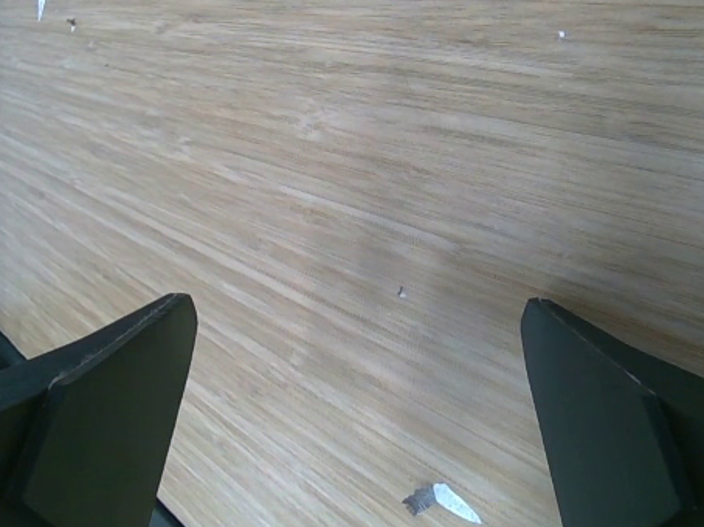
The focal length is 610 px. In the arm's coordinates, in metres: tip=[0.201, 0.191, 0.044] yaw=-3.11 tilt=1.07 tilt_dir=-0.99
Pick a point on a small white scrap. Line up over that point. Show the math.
Small white scrap: at (447, 498)
Spot straight below the gripper: (434, 302)
Error right in the image ~ 0.004 m
Error up in the image ~ -0.057 m
Image right, in the arm's axes = (cos(yaw), sin(yaw)) = (cos(-3.11), sin(-3.11)) = (-1.000, -0.032)
Image up, in the arm's axes = (-sin(yaw), cos(yaw)) = (0.032, -1.000)
Move = error right * image right + error up * image up = 0.004 * (-1.000, -0.032) + (-0.057) * (0.032, -1.000) = (-0.006, 0.057) m
Goal = tip + move = (0.201, 0.191) + (-0.006, 0.057) = (0.195, 0.248) m
Distance to move = sqrt((-0.006)**2 + 0.057**2) = 0.057 m
Already lined up (within 0.02 m)? 0.057 >= 0.02, so no
